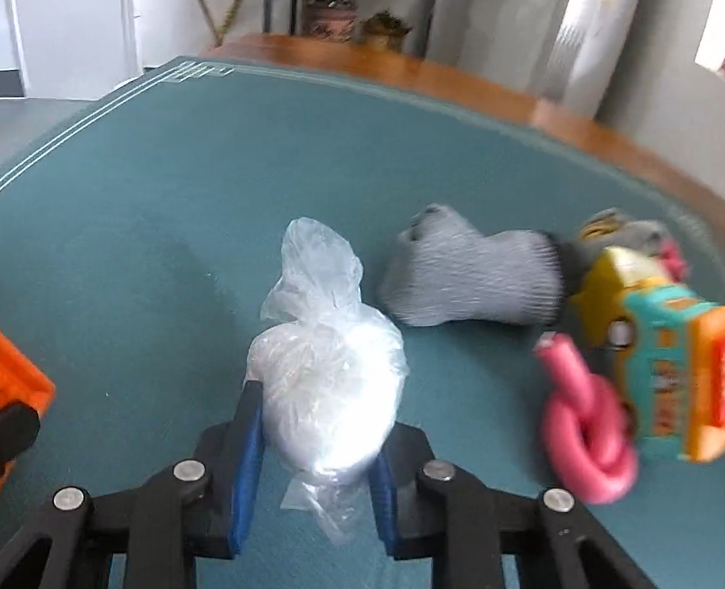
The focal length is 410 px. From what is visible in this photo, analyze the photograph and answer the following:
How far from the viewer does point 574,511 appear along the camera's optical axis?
6.5 cm

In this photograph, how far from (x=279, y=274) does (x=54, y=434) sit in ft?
0.443

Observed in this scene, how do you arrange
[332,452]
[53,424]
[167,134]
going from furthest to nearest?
[167,134], [53,424], [332,452]

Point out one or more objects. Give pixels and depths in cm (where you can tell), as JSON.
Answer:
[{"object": "grey sock", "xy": [472, 276], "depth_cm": 17.4}, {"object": "knotted pink foam tube", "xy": [584, 434], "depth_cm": 15.2}, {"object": "teal table mat", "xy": [162, 262], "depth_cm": 19.7}, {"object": "yellow-and-teal toy bus", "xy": [670, 368]}]

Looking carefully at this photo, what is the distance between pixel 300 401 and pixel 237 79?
417 mm

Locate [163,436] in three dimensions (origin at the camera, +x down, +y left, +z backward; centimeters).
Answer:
(5.7, 7.6, -13.8)

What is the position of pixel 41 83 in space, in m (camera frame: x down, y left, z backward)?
(-1.390, 2.026, -1.731)

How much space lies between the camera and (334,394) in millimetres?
85

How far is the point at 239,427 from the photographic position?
8.9 centimetres

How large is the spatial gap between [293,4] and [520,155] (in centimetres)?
148.8

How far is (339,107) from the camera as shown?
14.12 inches

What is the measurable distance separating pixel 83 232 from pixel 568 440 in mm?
280

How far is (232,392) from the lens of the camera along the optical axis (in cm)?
15.7

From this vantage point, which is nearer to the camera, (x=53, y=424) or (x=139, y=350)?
(x=53, y=424)

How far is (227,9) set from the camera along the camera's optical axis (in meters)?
1.439

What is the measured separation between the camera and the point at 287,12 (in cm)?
137.6

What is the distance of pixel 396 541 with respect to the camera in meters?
0.067

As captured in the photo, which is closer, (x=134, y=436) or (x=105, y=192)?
(x=134, y=436)
